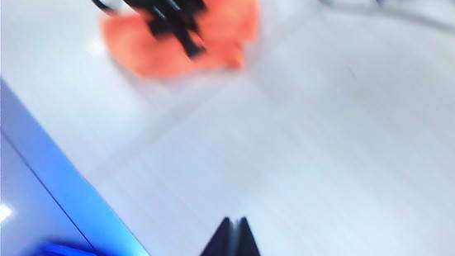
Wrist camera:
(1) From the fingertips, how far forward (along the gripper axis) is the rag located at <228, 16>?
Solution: 31.1 cm forward.
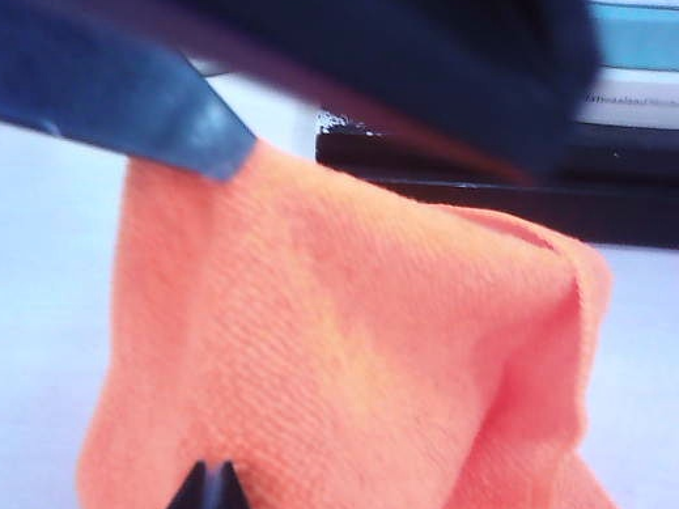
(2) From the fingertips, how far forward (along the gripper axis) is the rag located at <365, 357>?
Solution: 3.8 cm forward.
